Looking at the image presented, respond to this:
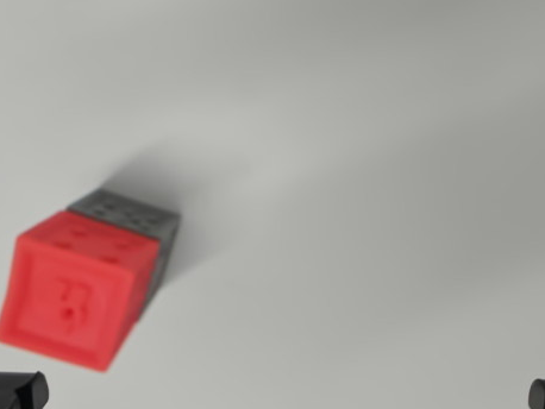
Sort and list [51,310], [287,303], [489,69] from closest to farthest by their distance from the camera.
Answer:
[51,310]
[489,69]
[287,303]

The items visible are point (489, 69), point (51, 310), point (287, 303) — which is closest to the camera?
point (51, 310)

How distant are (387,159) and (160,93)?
140 millimetres

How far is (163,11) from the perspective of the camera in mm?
350

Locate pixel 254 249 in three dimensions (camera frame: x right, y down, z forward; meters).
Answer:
(-0.012, 0.028, 0.378)

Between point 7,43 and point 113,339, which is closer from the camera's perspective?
point 113,339

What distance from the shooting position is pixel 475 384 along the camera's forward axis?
1.286 ft

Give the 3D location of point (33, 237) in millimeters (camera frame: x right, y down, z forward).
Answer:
(-107, 15, 277)

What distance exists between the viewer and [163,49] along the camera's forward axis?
0.355m

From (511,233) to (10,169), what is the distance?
1.010 feet

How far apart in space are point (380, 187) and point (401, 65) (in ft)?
0.236

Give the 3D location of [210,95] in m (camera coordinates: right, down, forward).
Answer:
(-0.036, -0.064, 0.359)

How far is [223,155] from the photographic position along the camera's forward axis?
1.201 ft

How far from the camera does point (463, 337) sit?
0.385 meters

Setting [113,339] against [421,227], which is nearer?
[113,339]

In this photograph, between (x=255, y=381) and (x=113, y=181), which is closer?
(x=113, y=181)

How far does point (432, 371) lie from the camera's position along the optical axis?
0.391m

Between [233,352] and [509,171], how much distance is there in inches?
8.20

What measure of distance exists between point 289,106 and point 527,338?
0.215m

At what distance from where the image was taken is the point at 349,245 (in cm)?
37.5

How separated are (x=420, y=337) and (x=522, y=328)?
66 millimetres

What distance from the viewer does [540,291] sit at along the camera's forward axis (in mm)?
377

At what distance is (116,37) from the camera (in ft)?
1.163
